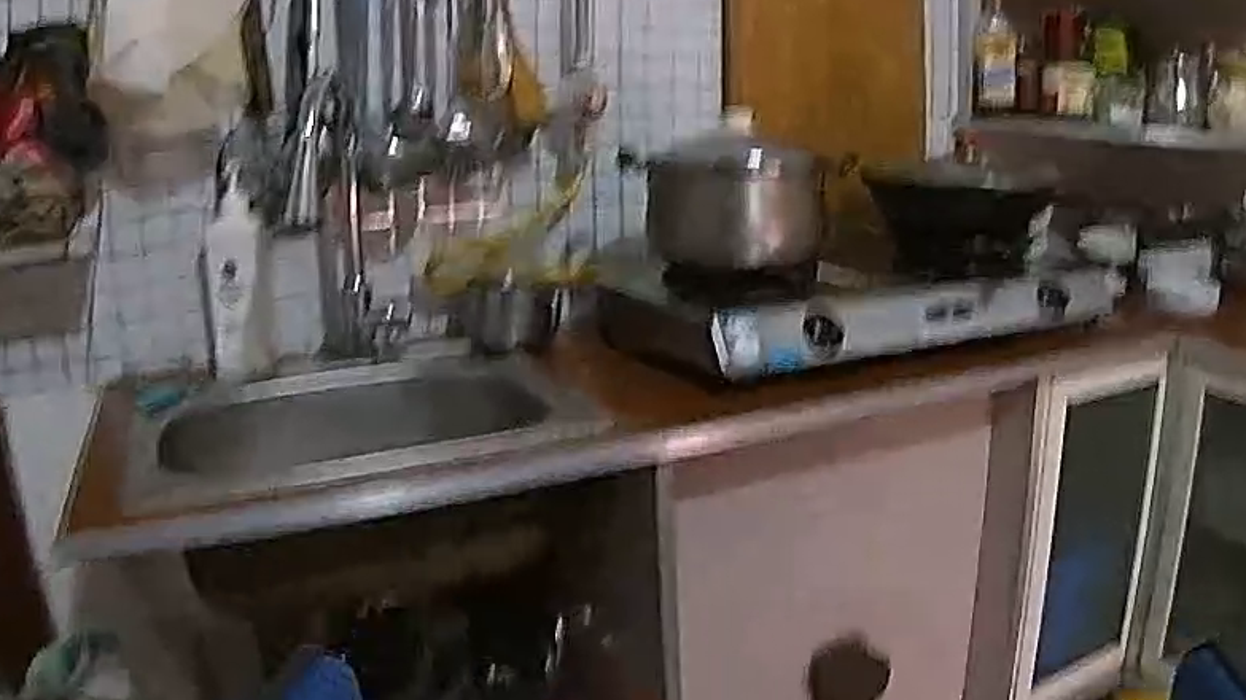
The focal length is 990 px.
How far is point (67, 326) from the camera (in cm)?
113.6
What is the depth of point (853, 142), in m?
1.745
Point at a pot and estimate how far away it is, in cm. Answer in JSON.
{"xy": [728, 201], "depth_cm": 122.7}
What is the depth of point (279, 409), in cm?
109.3
